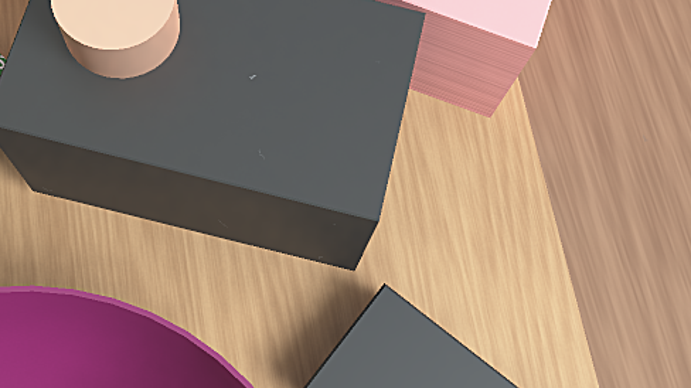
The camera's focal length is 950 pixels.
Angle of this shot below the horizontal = 72°
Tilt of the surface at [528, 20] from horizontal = 0°
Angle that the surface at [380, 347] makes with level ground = 0°
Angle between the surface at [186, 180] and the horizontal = 89°
